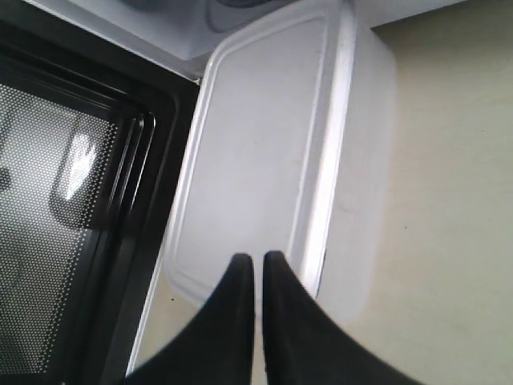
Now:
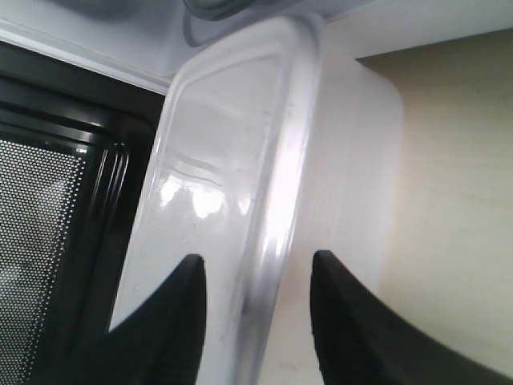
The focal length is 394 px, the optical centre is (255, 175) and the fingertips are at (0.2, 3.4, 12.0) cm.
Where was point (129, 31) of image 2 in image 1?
[162, 22]
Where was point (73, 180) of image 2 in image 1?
[107, 142]
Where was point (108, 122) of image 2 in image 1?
[139, 94]
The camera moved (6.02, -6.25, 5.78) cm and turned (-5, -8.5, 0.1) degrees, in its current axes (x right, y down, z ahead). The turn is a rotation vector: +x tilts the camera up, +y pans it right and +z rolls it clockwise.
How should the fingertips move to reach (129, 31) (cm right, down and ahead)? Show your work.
Same point in image 1: (162, 22)
Lens distortion: small
With the camera's turn undone = (162, 22) rotated by (5, 8.5, -0.1) degrees = (219, -15)
Parallax in x = 219 - 129 = 90 px
Pixels from centre = 219 - 255 = -36 px
Depth = (focal length · move right - pixels from centre · move ahead) / parallax = (394 · 6.02 - (-36) · 5.78) / 90 = (2371.88 - (-208.08)) / 90 = 2579.96 / 90 = 28.7 cm
Right of the camera = (x - centre x) · depth / focal length = (129 - 255) · 28.7 / 394 = -9.2 cm
Down from the camera = (y - centre y) · depth / focal length = (31 - 175) · 28.7 / 394 = -10.5 cm
Offset = (right, down, depth) - fingertips = (-9.2, -10.5, 28.7) - (0.2, 3.4, 12.0) = (-9.4, -13.9, 16.7) cm
Between the fingers? no
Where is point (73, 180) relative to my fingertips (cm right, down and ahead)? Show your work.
Same point in image 1: (107, 142)
Lens distortion: small
With the camera's turn undone = (107, 142) rotated by (5, 8.5, -0.1) degrees = (169, 109)
Parallax in x = 169 - 73 = 96 px
Pixels from centre = 169 - 255 = -86 px
Depth = (focal length · move right - pixels from centre · move ahead) / parallax = (394 · 6.02 - (-86) · 5.78) / 96 = (2371.88 - (-497.08)) / 96 = 2868.96 / 96 = 29.9 cm
Right of the camera = (x - centre x) · depth / focal length = (73 - 255) · 29.9 / 394 = -13.8 cm
Down from the camera = (y - centre y) · depth / focal length = (180 - 175) · 29.9 / 394 = 0.4 cm
Offset = (right, down, depth) - fingertips = (-13.8, 0.4, 29.9) - (0.2, 3.4, 12.0) = (-14.0, -3.0, 17.9) cm
Between the fingers? no
